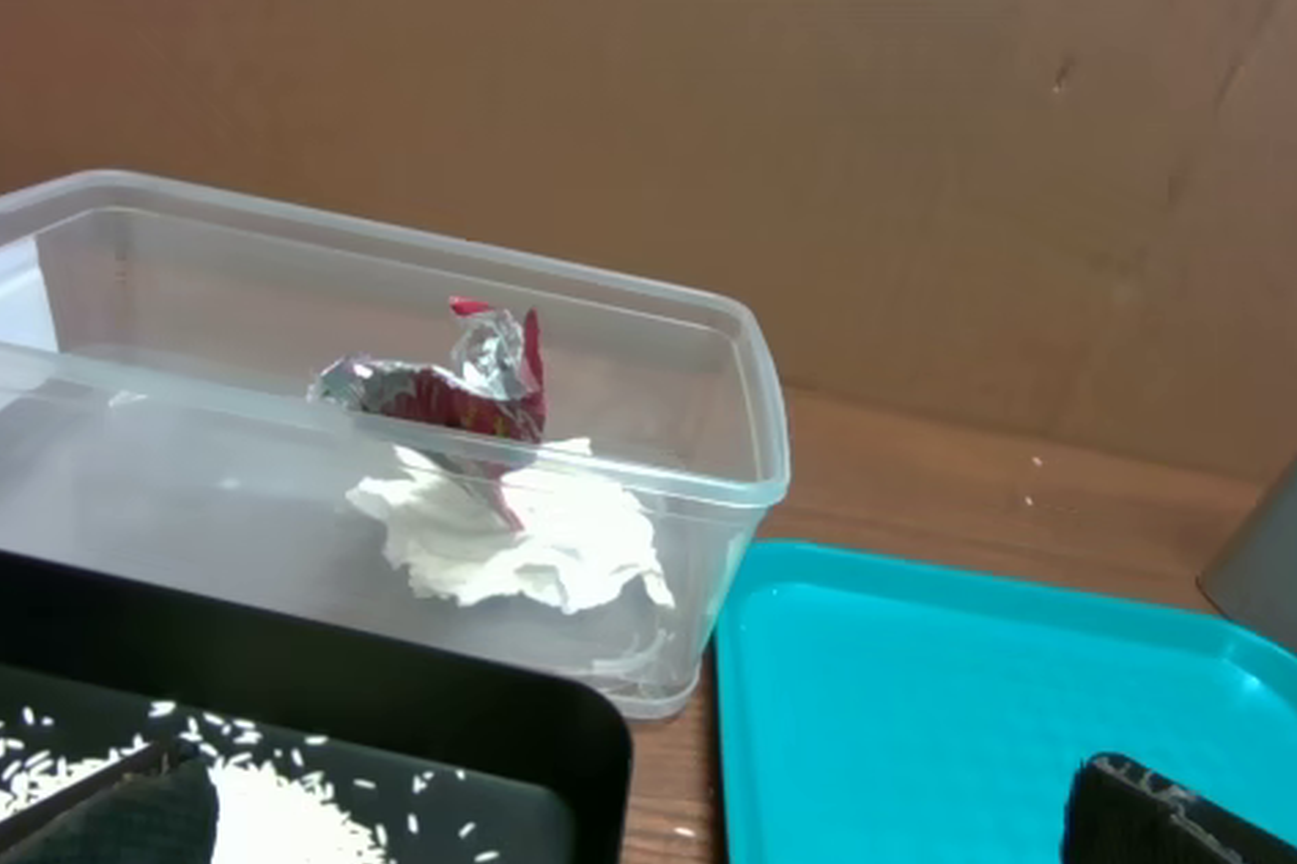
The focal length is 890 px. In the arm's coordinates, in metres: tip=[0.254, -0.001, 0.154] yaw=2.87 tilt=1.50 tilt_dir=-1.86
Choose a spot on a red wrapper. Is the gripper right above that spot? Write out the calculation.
Red wrapper: pixel (473, 385)
Spot straight below the gripper: below the image
Gap right in the image: about -0.040 m
Gap up in the image: about 0.169 m
Image right, in the arm's axes = (cos(yaw), sin(yaw)) = (cos(2.87), sin(2.87)) = (-0.963, 0.268)
Image up, in the arm's axes = (-sin(yaw), cos(yaw)) = (-0.268, -0.963)
Move = gap right * image right + gap up * image up = -0.040 * (-0.963, 0.268) + 0.169 * (-0.268, -0.963) = (-0.007, -0.173) m
Target = tip + move = (0.254, -0.001) + (-0.007, -0.173) = (0.247, -0.174) m
Distance to move = sqrt((-0.007)^2 + (-0.173)^2) = 0.173 m
Lined up (within 0.02 m)? 0.173 >= 0.02, so no
